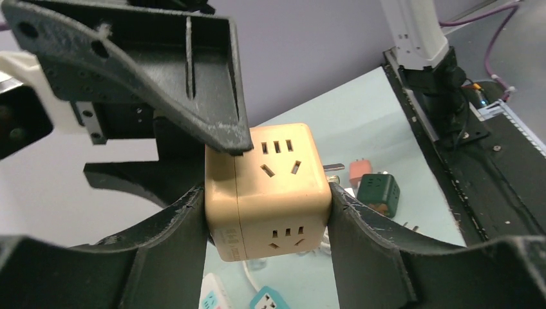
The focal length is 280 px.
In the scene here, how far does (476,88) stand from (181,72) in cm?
60.3

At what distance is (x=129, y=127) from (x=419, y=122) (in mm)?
560

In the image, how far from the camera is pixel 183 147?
213 millimetres

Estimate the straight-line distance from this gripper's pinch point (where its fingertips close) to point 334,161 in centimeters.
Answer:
50.7

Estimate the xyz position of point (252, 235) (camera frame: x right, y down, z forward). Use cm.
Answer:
(-1.0, 3.7, 12.7)

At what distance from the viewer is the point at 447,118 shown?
1.693ft

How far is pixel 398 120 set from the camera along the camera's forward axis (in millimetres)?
611

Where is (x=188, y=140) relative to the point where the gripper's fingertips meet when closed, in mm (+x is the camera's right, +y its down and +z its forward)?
(-64, -30, 61)

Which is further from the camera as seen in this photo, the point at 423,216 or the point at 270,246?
the point at 423,216

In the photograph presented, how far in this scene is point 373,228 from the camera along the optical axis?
8.4 cm

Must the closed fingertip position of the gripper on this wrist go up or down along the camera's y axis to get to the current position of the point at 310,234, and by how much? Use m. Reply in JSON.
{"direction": "down", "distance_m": 0.019}

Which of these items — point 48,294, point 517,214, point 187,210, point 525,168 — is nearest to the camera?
point 48,294

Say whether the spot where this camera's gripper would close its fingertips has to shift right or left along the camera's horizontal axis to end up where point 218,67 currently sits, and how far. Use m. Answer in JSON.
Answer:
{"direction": "left", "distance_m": 0.028}

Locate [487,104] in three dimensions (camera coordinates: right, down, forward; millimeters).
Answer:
(397, -94, 513)

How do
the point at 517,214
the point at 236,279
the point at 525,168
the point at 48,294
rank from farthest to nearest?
the point at 236,279 > the point at 525,168 > the point at 517,214 > the point at 48,294

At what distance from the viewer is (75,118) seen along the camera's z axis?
0.191m

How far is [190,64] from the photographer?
0.437 ft

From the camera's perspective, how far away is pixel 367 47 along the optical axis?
778mm

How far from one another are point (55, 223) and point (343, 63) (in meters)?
0.822

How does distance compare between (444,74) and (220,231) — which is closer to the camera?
(220,231)

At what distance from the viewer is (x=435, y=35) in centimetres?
41.2

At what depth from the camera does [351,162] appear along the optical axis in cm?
60.8

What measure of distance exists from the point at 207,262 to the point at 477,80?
656 millimetres

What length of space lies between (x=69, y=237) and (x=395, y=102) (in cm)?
79.4

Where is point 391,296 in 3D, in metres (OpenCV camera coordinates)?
(0.027, 0.033, 0.063)

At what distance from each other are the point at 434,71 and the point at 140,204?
77.0 cm
